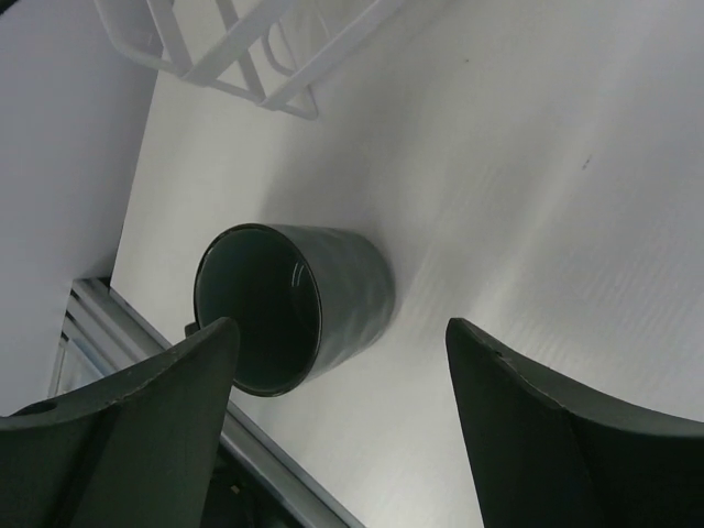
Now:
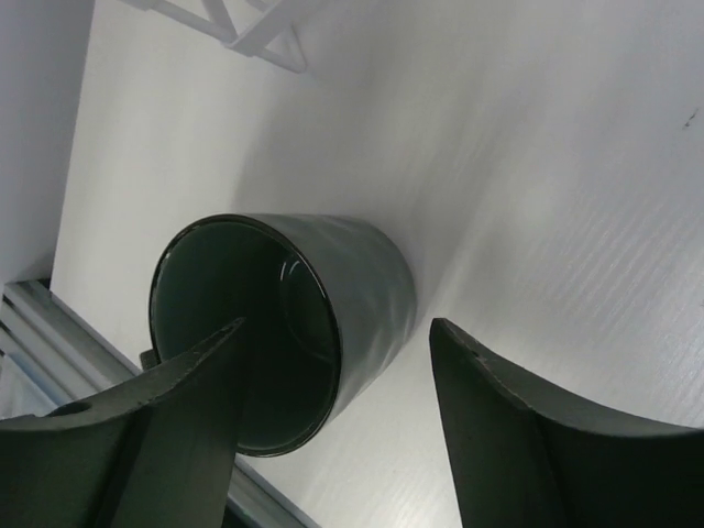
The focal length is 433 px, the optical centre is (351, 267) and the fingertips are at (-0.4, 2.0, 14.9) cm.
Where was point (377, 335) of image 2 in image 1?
[353, 314]
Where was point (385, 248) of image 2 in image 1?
[369, 252]
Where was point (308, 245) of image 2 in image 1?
[307, 248]
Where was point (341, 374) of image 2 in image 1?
[322, 340]
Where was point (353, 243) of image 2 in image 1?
[342, 248]
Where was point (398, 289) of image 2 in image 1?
[376, 281]
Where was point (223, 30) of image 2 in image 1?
[256, 95]
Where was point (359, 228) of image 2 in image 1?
[349, 237]
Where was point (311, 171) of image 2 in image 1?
[319, 194]
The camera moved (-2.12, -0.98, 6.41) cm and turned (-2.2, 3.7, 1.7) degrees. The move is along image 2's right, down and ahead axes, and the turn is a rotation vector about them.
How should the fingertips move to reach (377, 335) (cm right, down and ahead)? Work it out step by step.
Same point in image 1: (353, 314)
Lens distortion: small
With the camera's turn undone = (353, 314) rotated by (2.2, -3.7, -1.7) degrees = (326, 298)
Disparity in x = 326 - 377 = -51 px
Pixels from centre = 326 - 351 = -25 px
Depth = (focal length * move right - pixels from centre * move ahead) / disparity = (433 * (-2.12) - (-25) * 6.41) / (-51) = (-917.96 - (-160.25)) / (-51) = -757.71 / (-51) = 14.9 cm
Right of the camera = (x - centre x) * depth / focal length = (377 - 351) * 14.9 / 433 = 0.9 cm
Down from the camera = (y - centre y) * depth / focal length = (335 - 267) * 14.9 / 433 = 2.3 cm
Offset = (right, down, depth) - fingertips = (0.9, 2.3, 14.9) - (-0.4, 2.0, 14.9) = (1.3, 0.3, 0.0) cm
Between the fingers? yes
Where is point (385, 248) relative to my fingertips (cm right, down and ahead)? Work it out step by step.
Same point in image 1: (369, 252)
Lens distortion: small
With the camera's turn undone = (369, 252) rotated by (2.2, -3.7, -1.7) degrees = (340, 235)
Disparity in x = 340 - 385 = -45 px
Pixels from centre = 340 - 351 = -11 px
Depth = (focal length * move right - pixels from centre * move ahead) / disparity = (433 * (-2.12) - (-11) * 6.41) / (-45) = (-917.96 - (-70.51)) / (-45) = -847.45 / (-45) = 18.8 cm
Right of the camera = (x - centre x) * depth / focal length = (385 - 351) * 18.8 / 433 = 1.5 cm
Down from the camera = (y - centre y) * depth / focal length = (248 - 267) * 18.8 / 433 = -0.8 cm
Offset = (right, down, depth) - fingertips = (1.5, -0.8, 18.8) - (-0.4, 2.0, 14.9) = (1.9, -2.8, 3.9) cm
Between the fingers? no
